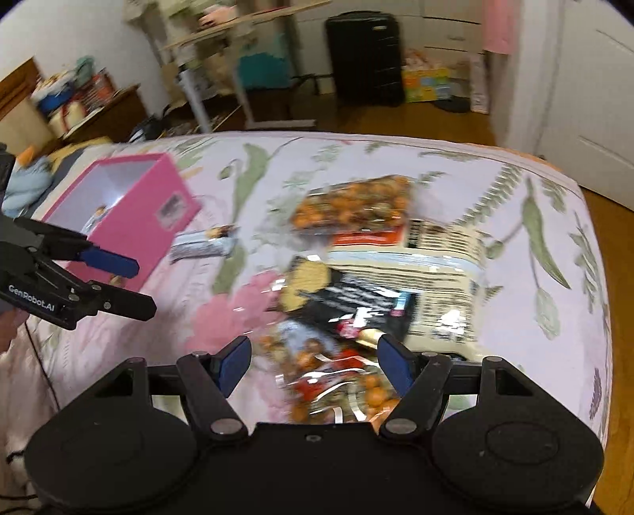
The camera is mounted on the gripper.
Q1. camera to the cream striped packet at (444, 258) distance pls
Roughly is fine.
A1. 9 inches

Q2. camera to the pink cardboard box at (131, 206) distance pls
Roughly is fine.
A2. 12 inches

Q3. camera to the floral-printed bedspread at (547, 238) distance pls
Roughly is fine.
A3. 10 inches

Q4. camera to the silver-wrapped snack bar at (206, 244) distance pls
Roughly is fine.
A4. 14 inches

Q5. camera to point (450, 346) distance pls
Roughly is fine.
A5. 8 inches

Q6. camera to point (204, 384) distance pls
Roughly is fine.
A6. 3 inches

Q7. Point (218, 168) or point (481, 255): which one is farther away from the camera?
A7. point (218, 168)

